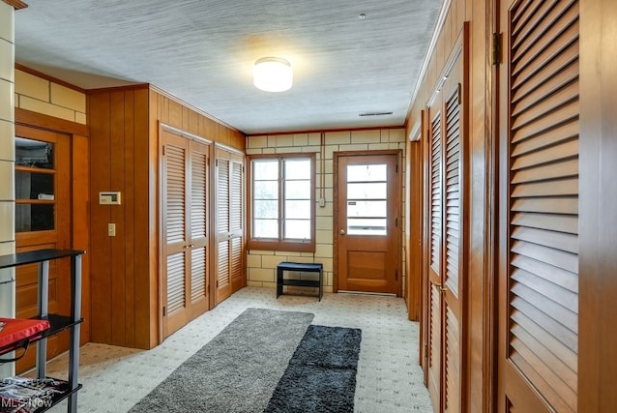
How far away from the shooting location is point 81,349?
283cm

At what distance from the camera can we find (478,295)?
3.78 feet

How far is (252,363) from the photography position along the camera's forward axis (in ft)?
8.60

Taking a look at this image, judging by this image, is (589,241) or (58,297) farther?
(58,297)

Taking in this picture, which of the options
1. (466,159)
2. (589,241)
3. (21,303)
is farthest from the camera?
(21,303)

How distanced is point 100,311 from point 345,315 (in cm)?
257

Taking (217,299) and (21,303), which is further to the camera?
(217,299)

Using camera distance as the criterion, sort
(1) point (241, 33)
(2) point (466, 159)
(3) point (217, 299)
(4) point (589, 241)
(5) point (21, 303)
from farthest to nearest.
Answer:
1. (3) point (217, 299)
2. (5) point (21, 303)
3. (1) point (241, 33)
4. (2) point (466, 159)
5. (4) point (589, 241)

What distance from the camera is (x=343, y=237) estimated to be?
4558 mm

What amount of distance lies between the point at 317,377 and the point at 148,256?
1.81 m

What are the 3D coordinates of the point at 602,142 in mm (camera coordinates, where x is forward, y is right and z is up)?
(533, 503, 109)

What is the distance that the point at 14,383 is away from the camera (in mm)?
1456

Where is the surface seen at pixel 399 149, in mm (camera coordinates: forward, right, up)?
(4345, 1278, 796)

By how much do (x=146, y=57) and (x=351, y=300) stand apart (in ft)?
11.7

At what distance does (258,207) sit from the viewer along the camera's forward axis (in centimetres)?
494

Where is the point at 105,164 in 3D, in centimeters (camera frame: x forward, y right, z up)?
(293, -191, 39)

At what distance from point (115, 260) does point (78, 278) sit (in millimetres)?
1425

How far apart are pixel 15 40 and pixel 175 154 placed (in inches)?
56.6

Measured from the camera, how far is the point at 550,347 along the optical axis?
27.8 inches

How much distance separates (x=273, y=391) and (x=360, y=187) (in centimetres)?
297

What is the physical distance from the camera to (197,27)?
187cm

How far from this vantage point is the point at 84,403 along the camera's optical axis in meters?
2.08

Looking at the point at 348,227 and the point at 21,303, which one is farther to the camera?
the point at 348,227
